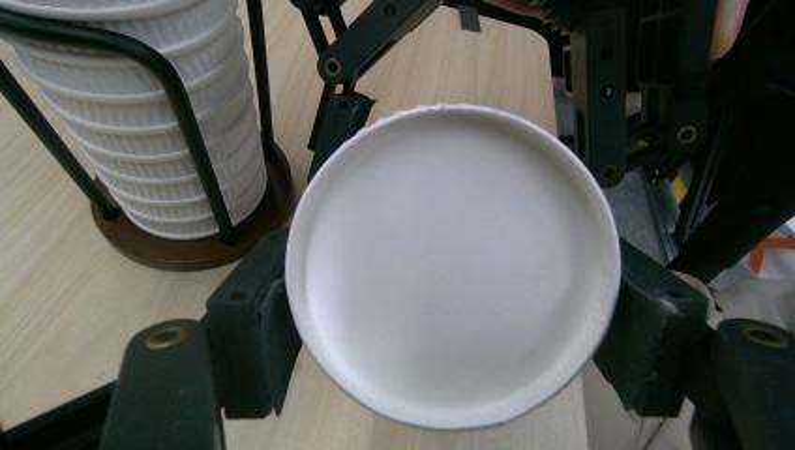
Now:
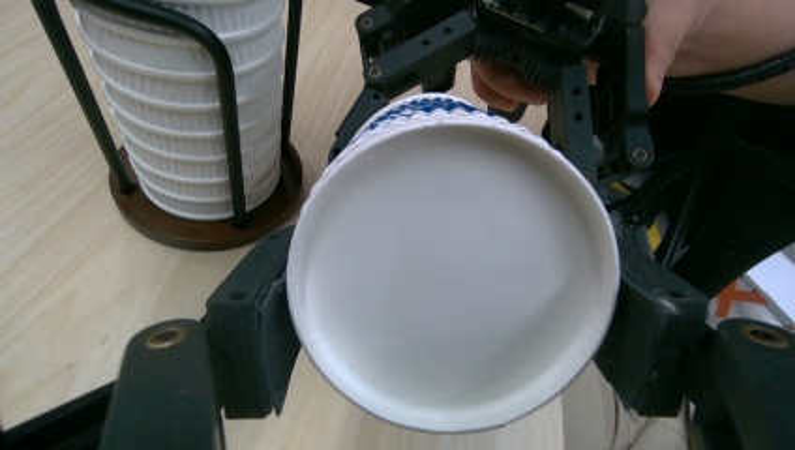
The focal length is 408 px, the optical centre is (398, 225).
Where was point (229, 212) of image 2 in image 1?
[215, 229]
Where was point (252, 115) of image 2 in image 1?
[219, 128]
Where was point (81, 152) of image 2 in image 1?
[62, 179]
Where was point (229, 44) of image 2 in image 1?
[175, 57]
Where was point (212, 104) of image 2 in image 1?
[171, 123]
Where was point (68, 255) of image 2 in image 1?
[58, 290]
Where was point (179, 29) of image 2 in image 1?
[111, 49]
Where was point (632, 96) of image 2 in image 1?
moved
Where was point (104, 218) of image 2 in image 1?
[91, 247]
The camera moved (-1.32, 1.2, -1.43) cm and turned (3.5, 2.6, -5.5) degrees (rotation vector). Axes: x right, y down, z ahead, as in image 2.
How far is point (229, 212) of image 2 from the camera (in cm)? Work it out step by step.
Match in image 1: (215, 229)
Lens distortion: small
With the camera's turn undone = (215, 229) rotated by (-3.5, -2.6, 5.5) degrees = (191, 235)
Shift in x = 191 − 229 = -38 px
Pixels from centre = 191 − 398 = -207 px
Depth = (focal length × move right − pixels from centre × move ahead) / shift = (408 × (-1.32) − (-207) × (-1.43)) / (-38) = (-538.56 − 296.01) / (-38) = -834.57 / (-38) = 22.0 cm
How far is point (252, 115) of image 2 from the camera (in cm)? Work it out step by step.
Match in image 1: (219, 128)
Lens distortion: small
With the camera's turn undone = (219, 128) rotated by (-3.5, -2.6, 5.5) degrees = (208, 135)
Shift in x = 208 − 252 = -44 px
Pixels from centre = 208 − 398 = -190 px
Depth = (focal length × move right − pixels from centre × move ahead) / shift = (408 × (-1.32) − (-190) × (-1.43)) / (-44) = (-538.56 − 271.7) / (-44) = -810.26 / (-44) = 18.4 cm
